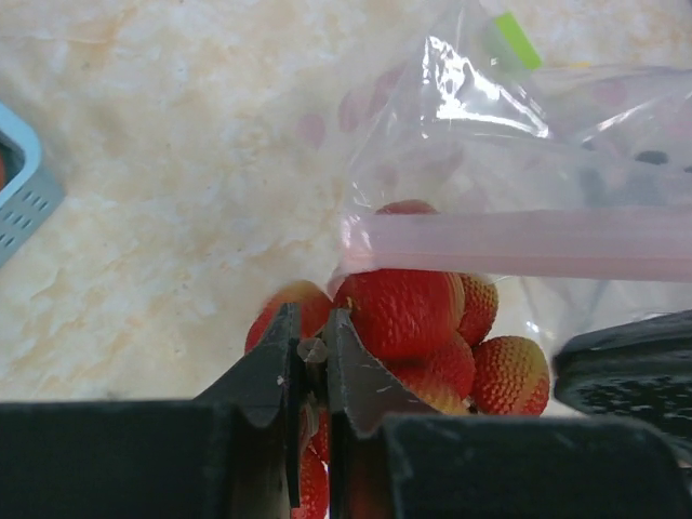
### Find the distance between the point at column 683, row 53 and the camera. Measure in cm. Return JSON.
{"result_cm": 48.5}

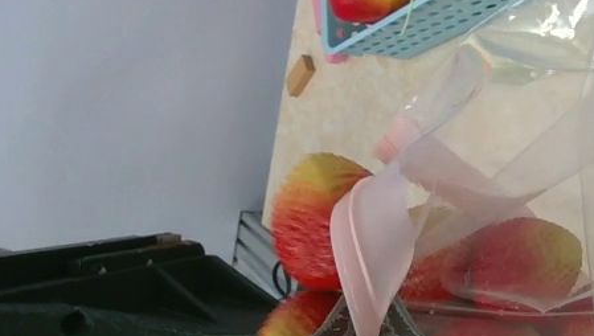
### Find the distance between the point at column 468, row 271 and the camera. Measure in cm. Return JSON.
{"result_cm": 15.7}

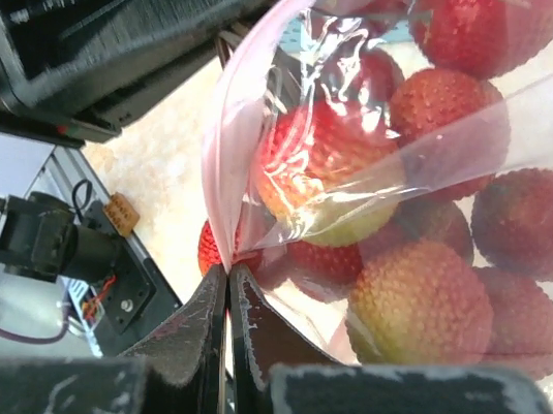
### Find the distance between the point at column 183, row 152 and the camera. Measure in cm. Return JSON.
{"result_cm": 53.3}

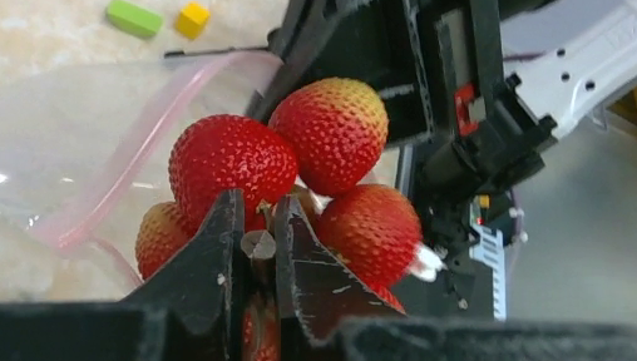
### Find the distance between the point at column 310, row 137 and the camera. Measure in cm. Return JSON.
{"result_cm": 16.2}

